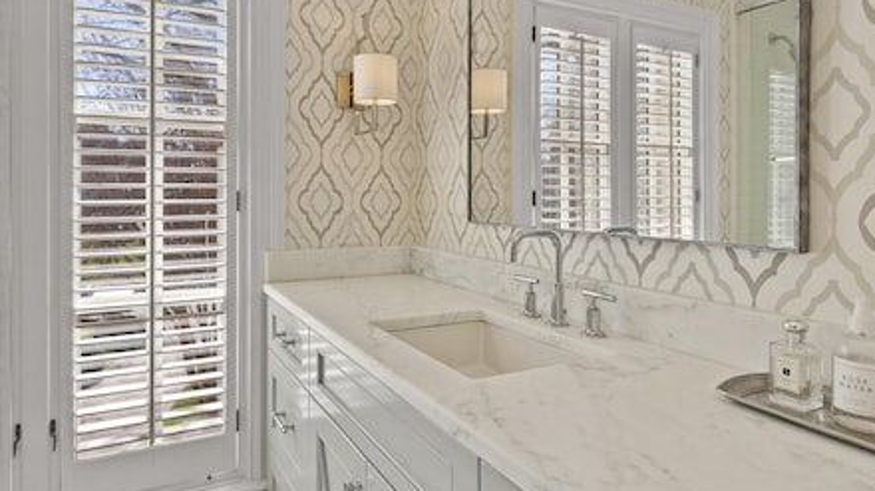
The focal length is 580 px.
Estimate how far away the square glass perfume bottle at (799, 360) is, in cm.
91.9
